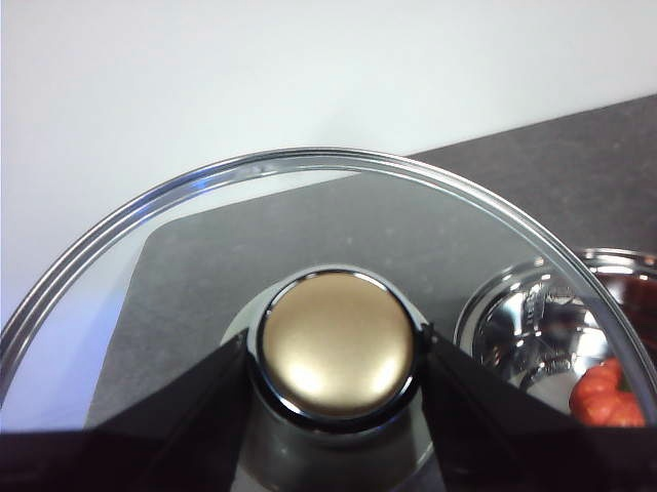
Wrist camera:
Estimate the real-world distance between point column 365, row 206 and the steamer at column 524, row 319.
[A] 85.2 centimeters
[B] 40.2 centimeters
B
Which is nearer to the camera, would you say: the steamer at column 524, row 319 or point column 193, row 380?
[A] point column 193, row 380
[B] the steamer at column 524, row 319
A
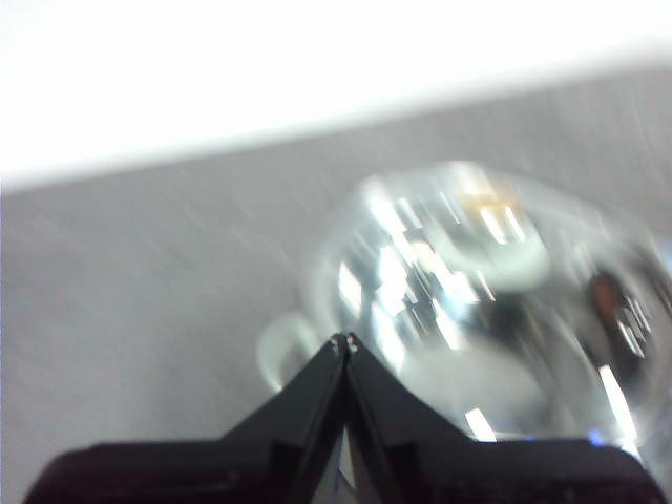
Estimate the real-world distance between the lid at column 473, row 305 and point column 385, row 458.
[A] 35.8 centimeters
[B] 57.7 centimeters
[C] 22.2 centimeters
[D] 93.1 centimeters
A
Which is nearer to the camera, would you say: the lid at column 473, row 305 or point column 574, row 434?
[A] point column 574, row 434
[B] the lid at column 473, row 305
A
